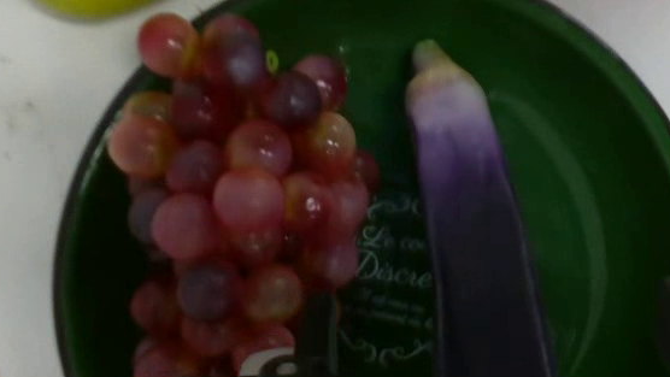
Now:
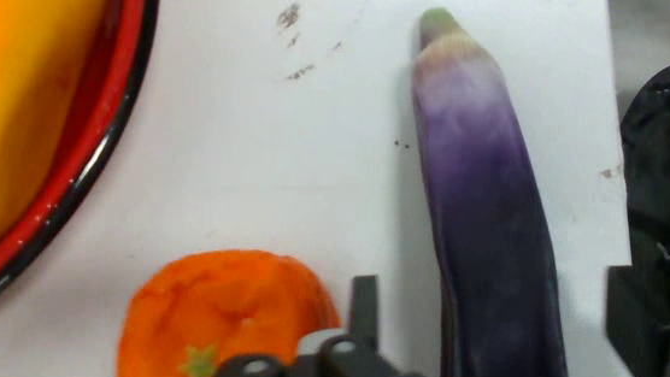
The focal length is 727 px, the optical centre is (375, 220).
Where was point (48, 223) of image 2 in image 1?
out of view
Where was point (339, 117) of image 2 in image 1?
out of view
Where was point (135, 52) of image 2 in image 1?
out of view
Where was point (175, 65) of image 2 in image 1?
out of view
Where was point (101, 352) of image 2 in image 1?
out of view
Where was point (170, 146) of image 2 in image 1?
out of view
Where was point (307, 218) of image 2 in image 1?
out of view
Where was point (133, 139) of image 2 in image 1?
out of view
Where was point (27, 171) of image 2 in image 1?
out of view
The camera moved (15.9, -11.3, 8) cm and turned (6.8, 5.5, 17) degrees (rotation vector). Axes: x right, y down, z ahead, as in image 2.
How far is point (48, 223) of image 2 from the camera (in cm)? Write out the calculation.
Same point in image 1: out of view, so can't triangulate
Estimated depth ≈ 20.4 cm
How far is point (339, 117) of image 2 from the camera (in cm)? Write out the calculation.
Same point in image 1: out of view, so can't triangulate
Estimated depth ≈ 24.3 cm
